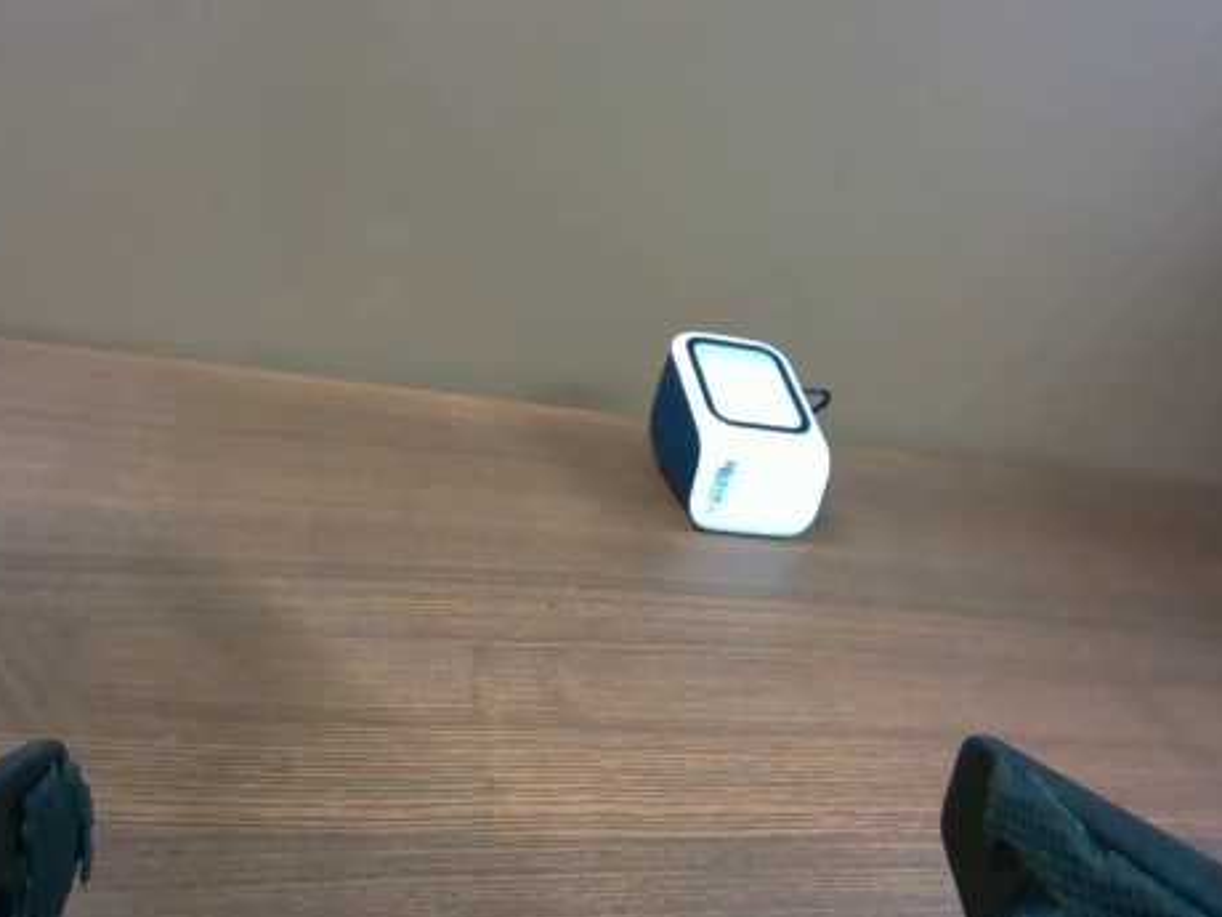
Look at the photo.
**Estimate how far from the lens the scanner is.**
The scanner sits about 515 millimeters away.

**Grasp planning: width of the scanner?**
I'd estimate 111 millimeters.

